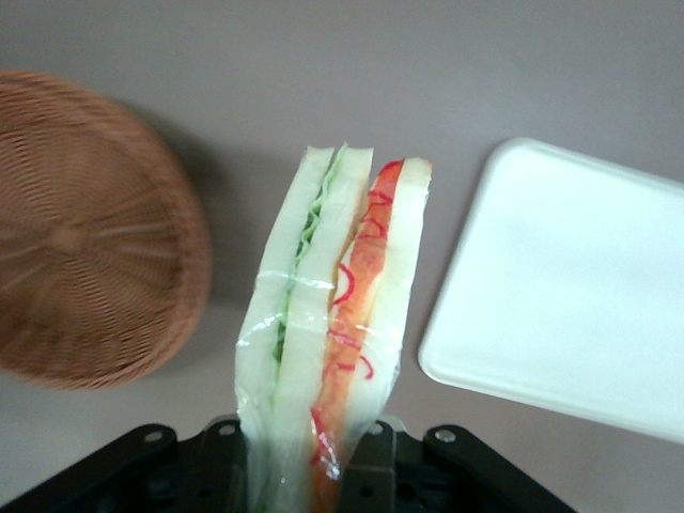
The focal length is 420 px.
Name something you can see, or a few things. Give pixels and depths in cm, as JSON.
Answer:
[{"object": "basket", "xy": [86, 235], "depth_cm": 40.1}, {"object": "cream tray", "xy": [565, 299], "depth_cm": 43.4}, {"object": "sandwich", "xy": [331, 331], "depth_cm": 11.0}]

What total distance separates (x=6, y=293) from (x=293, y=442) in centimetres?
46.6

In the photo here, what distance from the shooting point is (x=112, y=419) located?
0.488 meters

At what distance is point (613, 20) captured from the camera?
35.7 centimetres

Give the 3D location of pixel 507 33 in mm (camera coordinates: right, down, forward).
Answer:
(142, -200, 360)

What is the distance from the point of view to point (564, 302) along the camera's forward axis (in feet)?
1.428

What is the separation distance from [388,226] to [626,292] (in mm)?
419

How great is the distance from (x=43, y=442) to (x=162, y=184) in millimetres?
389

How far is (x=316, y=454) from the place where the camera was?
0.331ft

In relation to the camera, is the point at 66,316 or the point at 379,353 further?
the point at 66,316

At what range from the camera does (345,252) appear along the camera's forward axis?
12.2 cm

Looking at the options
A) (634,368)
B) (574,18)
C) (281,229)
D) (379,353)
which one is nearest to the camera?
(379,353)

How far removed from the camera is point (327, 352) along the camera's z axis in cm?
10.9

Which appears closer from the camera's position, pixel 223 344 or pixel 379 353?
pixel 379 353

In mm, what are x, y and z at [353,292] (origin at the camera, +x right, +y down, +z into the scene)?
(2, 8, 115)

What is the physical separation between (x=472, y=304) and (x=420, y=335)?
6.5 centimetres

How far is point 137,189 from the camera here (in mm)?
389

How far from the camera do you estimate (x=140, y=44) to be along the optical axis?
14.31 inches
